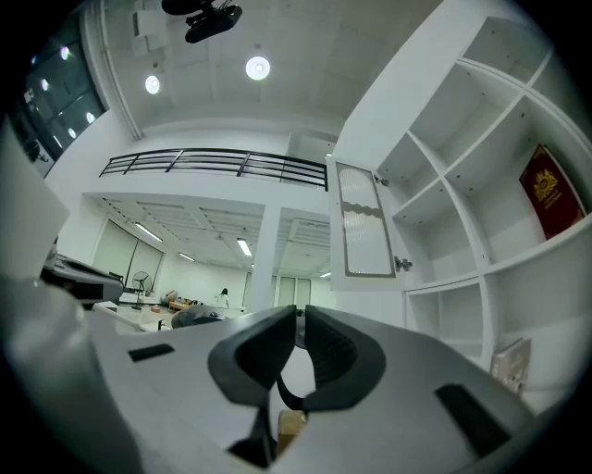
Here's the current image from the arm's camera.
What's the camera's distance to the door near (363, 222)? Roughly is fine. 21 in.
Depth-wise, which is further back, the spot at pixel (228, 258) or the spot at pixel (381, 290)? The spot at pixel (228, 258).
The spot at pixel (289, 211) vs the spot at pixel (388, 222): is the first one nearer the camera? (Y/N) N.
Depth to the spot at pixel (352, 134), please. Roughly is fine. 63 in.
